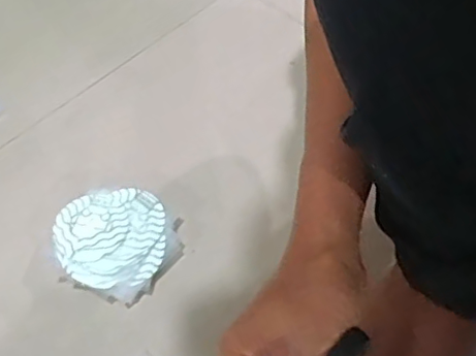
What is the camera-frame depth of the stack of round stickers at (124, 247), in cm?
54.6
